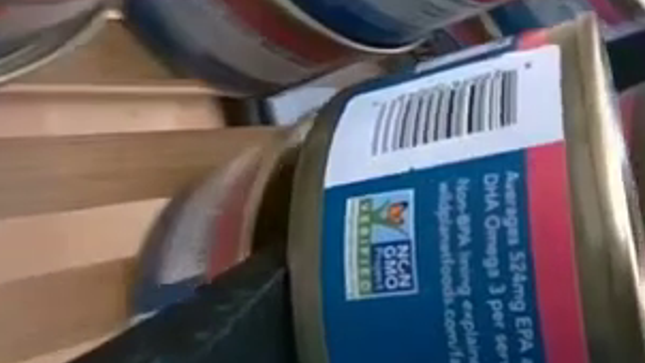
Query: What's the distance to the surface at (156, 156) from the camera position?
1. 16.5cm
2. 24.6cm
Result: 1. 16.5cm
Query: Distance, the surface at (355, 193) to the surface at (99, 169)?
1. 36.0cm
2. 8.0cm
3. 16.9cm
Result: 2. 8.0cm
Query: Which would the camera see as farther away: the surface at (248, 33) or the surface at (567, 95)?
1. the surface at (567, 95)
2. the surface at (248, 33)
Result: 2. the surface at (248, 33)
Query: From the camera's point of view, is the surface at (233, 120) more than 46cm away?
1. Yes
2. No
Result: 2. No
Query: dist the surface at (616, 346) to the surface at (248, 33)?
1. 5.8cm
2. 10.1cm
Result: 2. 10.1cm
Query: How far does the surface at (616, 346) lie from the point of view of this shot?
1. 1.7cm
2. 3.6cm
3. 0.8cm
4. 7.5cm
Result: 4. 7.5cm
